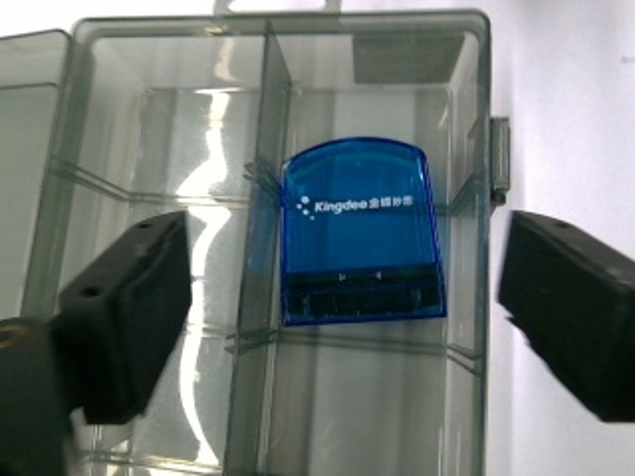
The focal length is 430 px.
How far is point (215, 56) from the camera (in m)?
0.149
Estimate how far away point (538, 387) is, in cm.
14.1
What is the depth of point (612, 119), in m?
0.152
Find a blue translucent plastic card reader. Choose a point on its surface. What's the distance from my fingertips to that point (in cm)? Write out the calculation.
Where the fingertips would meet: at (356, 262), depth ≈ 11.2 cm
Blue translucent plastic card reader: at (360, 233), depth ≈ 13.4 cm
Ahead = object depth - fingertip depth = 13.4 - 11.2 = 2.2 cm
Right of the fingertips ≈ 0.3 cm
Down from the fingertips ≈ -0.8 cm
Distance = sqrt(ahead^2 + right^2 + down^2) = sqrt(2.2^2 + 0.3^2 + (-0.8)^2) = 2.4 cm
